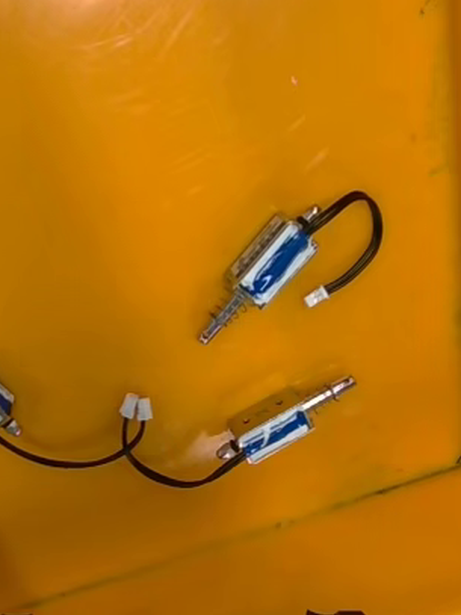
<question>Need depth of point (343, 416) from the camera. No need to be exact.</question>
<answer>10 in.</answer>
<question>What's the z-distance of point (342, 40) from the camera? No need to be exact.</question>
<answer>8 in.</answer>
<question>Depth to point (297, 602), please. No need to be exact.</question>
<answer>9 in.</answer>
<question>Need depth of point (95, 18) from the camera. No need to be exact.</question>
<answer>7 in.</answer>
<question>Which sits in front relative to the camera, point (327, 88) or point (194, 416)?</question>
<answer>Point (327, 88).</answer>
